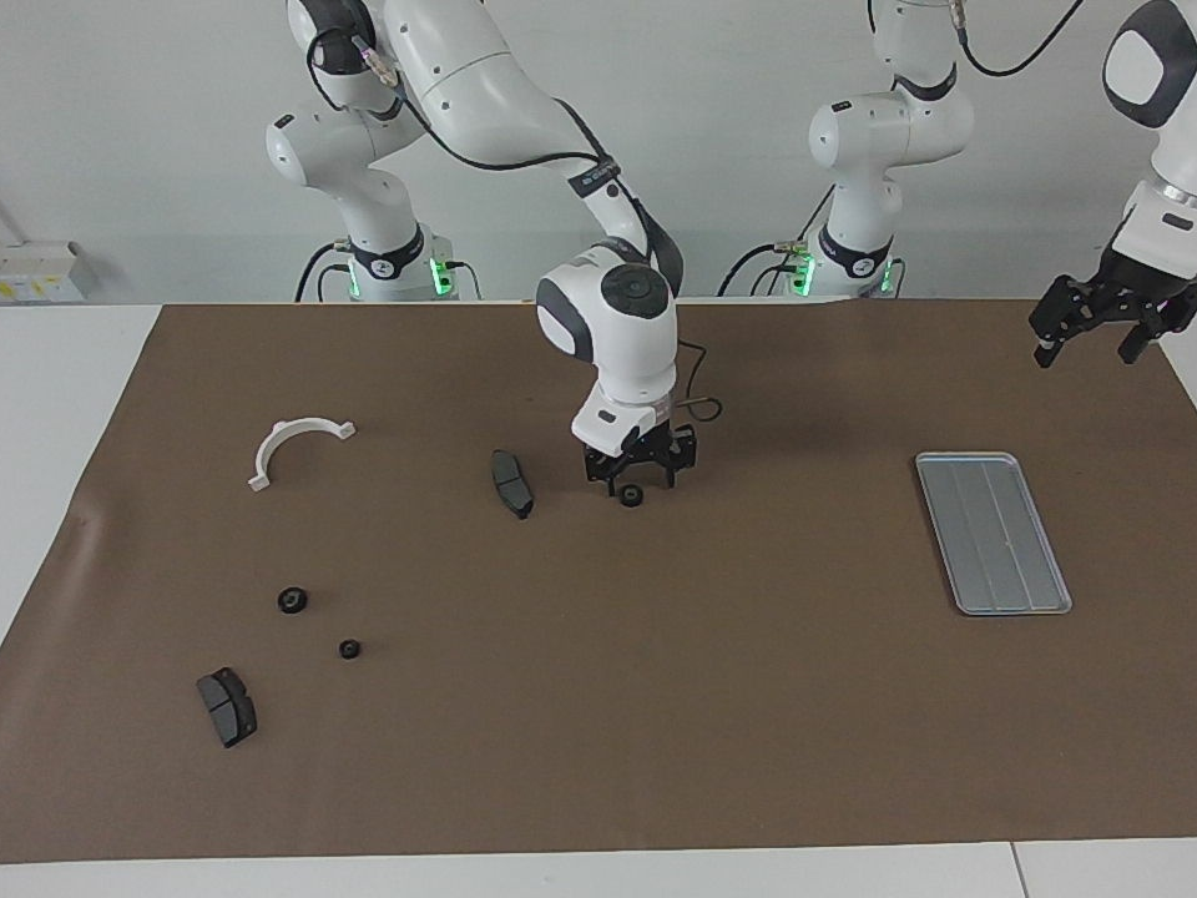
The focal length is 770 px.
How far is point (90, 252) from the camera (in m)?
1.875
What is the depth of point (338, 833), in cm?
78.3
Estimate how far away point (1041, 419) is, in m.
1.113
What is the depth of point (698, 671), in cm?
88.9
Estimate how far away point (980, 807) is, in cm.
80.7
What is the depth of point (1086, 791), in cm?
82.3
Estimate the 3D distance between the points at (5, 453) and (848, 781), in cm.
116.5
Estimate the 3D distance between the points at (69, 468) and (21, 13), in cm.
100.0
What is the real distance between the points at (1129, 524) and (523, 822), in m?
0.859
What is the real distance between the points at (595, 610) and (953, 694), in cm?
42.5
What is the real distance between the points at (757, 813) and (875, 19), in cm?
104.3
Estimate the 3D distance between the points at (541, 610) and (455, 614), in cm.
10.3
